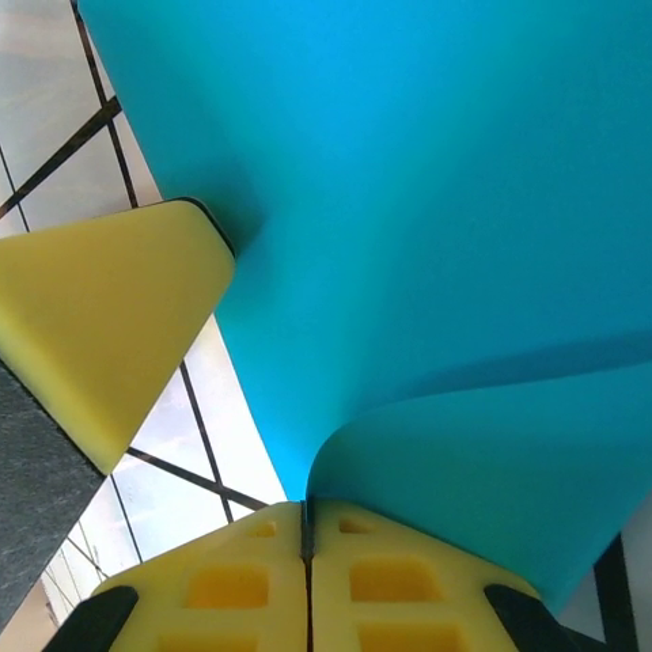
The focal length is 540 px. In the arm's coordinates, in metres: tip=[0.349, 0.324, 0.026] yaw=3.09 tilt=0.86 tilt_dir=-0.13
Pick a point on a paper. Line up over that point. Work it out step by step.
Paper: pixel (474, 204)
Where the gripper would land: (357, 498)
Gap right in the image ≈ 0.019 m
Gap up in the image ≈ 0.056 m
Image right, in the arm's axes = (cos(yaw), sin(yaw)) = (cos(3.09), sin(3.09)) = (-0.999, 0.052)
Image up, in the arm's axes = (-sin(yaw), cos(yaw)) = (-0.052, -0.999)
Move = gap right · image right + gap up · image up = 0.019 · (-0.999, 0.052) + 0.056 · (-0.052, -0.999) = (-0.022, -0.055) m
Target = tip + move = (0.349, 0.324) + (-0.022, -0.055) = (0.327, 0.269) m
Length of the move = √((-0.022)² + (-0.055)²) = 0.059 m
Lined up already (within 0.02 m)? 0.059 ≥ 0.02, so no
